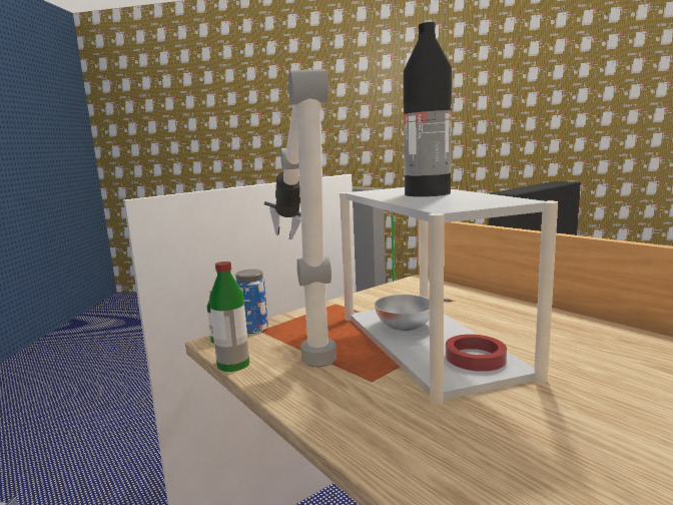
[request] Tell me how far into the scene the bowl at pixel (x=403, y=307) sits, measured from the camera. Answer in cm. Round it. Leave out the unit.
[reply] 108
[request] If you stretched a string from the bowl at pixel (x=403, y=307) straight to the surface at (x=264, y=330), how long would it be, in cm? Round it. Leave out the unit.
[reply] 32
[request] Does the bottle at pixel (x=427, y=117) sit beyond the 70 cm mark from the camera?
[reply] Yes.
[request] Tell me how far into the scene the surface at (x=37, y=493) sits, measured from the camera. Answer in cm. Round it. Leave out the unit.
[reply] 177
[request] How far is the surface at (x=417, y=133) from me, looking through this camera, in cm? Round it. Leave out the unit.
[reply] 88
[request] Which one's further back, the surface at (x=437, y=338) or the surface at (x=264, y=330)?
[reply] surface at (x=264, y=330)
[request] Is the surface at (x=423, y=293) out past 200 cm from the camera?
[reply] No.
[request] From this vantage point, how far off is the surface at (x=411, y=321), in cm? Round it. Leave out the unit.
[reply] 97
